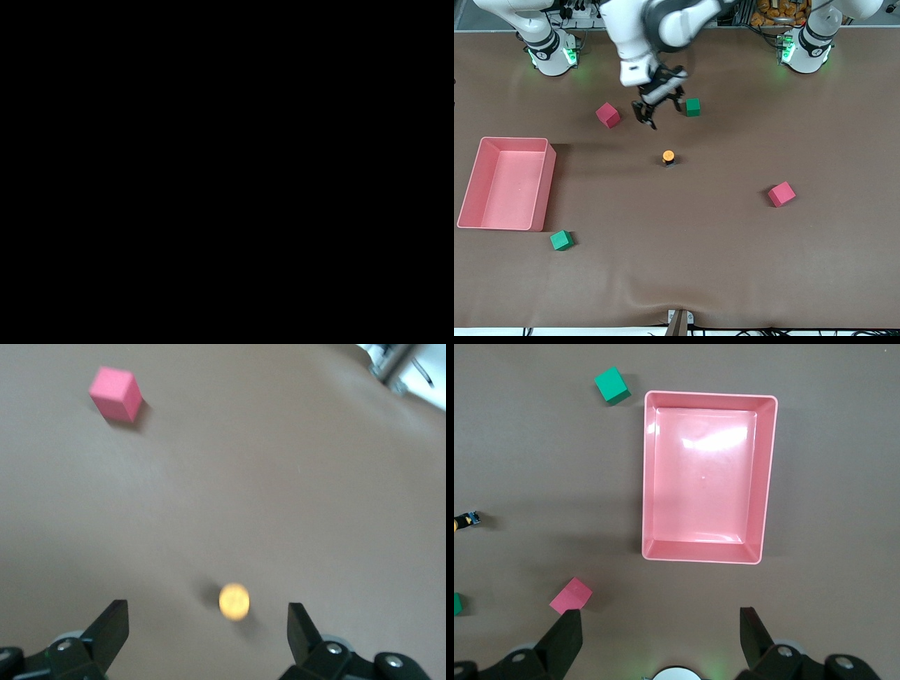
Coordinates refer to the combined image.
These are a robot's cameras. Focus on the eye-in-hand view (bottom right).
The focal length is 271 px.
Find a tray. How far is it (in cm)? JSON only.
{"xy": [703, 553], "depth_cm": 57.8}
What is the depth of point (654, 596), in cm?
67.0
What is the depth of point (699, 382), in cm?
56.8
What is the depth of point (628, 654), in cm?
70.6
